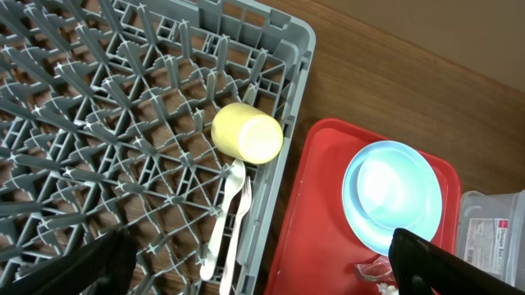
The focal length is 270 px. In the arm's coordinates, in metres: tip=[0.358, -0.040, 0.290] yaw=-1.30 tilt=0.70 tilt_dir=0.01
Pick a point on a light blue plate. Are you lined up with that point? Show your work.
Light blue plate: pixel (404, 163)
Where the gripper would land if lowered vertically: (217, 214)
Offset right in the picture ≈ 0.301 m
Offset up in the picture ≈ 0.083 m
Picture right, in the arm's axes = (cos(yaw), sin(yaw)) = (cos(-1.30), sin(-1.30)) = (0.267, -0.964)
Picture up, in the arm's axes = (-sin(yaw), cos(yaw)) = (0.964, 0.267)
Move = offset right × picture right + offset up × picture up = 0.301 × (0.267, -0.964) + 0.083 × (0.964, 0.267) = (0.160, -0.268) m
New position = tip + move = (0.358, -0.040) + (0.160, -0.268) = (0.518, -0.308) m
Length of the move = √(0.160² + (-0.268)²) = 0.312 m
Lined up (within 0.02 m)? 0.312 ≥ 0.02, so no
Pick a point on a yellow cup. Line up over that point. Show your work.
Yellow cup: pixel (247, 131)
Where the gripper would land if lowered vertically: (217, 214)
Offset right in the picture ≈ 0.022 m
Offset up in the picture ≈ 0.091 m
Picture right, in the arm's axes = (cos(yaw), sin(yaw)) = (cos(-1.30), sin(-1.30)) = (0.267, -0.964)
Picture up, in the arm's axes = (-sin(yaw), cos(yaw)) = (0.964, 0.267)
Move = offset right × picture right + offset up × picture up = 0.022 × (0.267, -0.964) + 0.091 × (0.964, 0.267) = (0.094, 0.003) m
New position = tip + move = (0.358, -0.040) + (0.094, 0.003) = (0.452, -0.037) m
Length of the move = √(0.094² + 0.003²) = 0.094 m
Lined up to begin with (within 0.02 m)? 0.094 ≥ 0.02, so no
